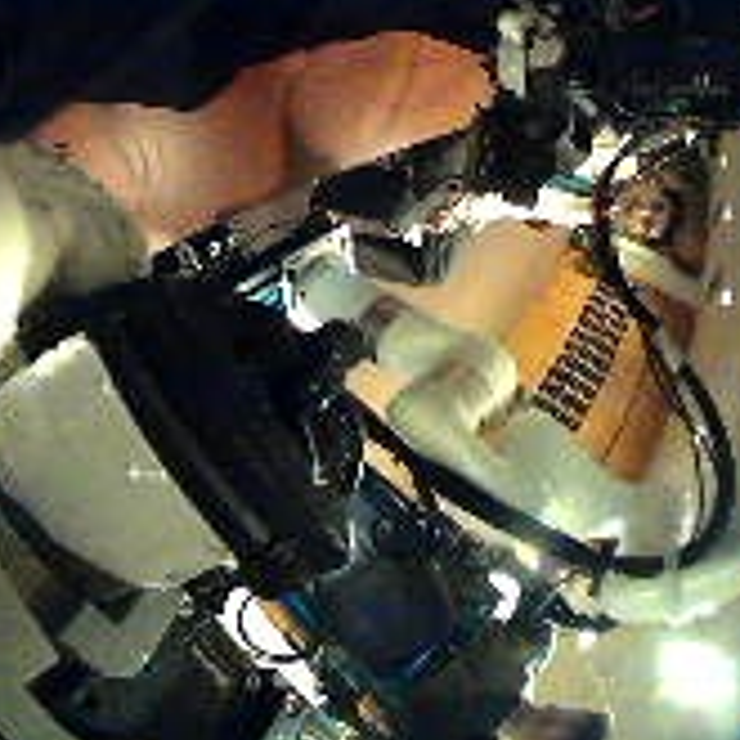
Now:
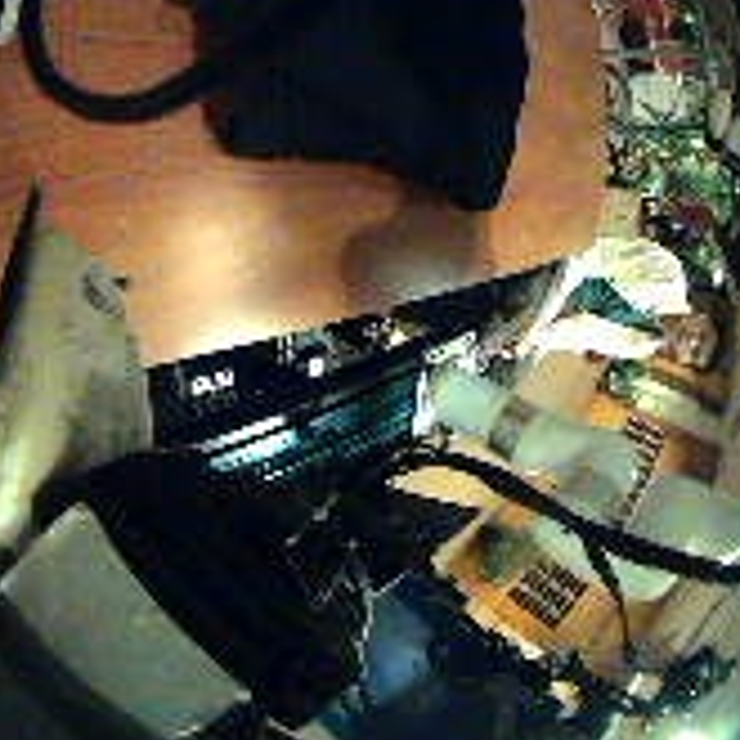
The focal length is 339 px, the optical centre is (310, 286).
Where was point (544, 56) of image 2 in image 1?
out of view
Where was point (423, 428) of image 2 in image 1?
[306, 328]
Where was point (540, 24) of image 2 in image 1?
out of view
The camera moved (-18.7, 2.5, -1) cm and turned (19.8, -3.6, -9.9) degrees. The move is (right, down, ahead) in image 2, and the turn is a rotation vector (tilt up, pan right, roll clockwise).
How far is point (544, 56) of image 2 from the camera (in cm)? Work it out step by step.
Same point in image 1: out of view, so can't triangulate
Depth by eye ~ 38.2 cm
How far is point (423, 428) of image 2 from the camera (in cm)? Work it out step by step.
Same point in image 1: (306, 328)
Lens distortion: too large to triangulate
Depth by eye ~ 51.7 cm
